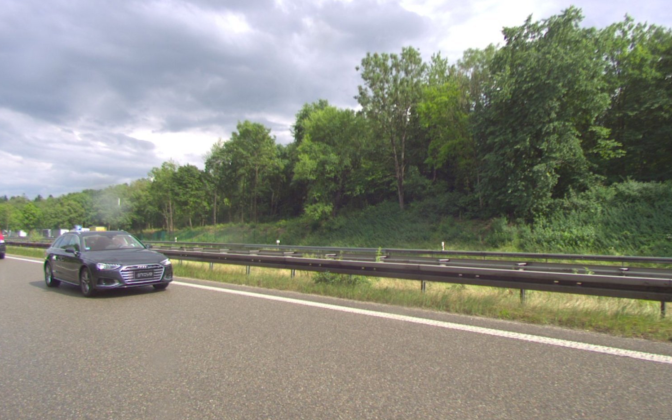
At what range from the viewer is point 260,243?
51911 mm

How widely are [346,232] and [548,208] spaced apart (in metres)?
19.2

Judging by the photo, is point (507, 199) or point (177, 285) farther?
point (507, 199)

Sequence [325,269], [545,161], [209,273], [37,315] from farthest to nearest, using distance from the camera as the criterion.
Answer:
[545,161] → [209,273] → [325,269] → [37,315]

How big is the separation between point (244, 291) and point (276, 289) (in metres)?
1.24

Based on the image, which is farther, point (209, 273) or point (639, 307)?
point (209, 273)

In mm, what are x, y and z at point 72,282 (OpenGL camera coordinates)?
(-6164, -1663, -10729)

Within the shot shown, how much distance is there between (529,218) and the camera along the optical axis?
33985 millimetres

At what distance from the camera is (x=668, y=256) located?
2206 cm

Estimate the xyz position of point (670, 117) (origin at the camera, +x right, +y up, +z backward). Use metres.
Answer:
(28.80, 7.72, -37.57)

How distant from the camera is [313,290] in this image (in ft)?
32.5

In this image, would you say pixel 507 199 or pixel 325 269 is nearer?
pixel 325 269

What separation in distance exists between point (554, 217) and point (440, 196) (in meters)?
11.8

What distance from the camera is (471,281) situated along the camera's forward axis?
772 centimetres

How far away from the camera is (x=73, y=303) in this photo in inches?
372

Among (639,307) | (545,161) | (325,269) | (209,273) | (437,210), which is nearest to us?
(639,307)

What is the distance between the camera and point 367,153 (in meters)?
44.9

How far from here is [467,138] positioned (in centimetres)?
3745

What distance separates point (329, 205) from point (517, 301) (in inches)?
1551

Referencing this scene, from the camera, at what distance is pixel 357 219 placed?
4637 centimetres

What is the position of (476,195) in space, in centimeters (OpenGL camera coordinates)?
(1074, 109, -3367)

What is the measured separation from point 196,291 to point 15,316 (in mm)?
3628

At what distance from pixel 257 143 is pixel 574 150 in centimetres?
4652
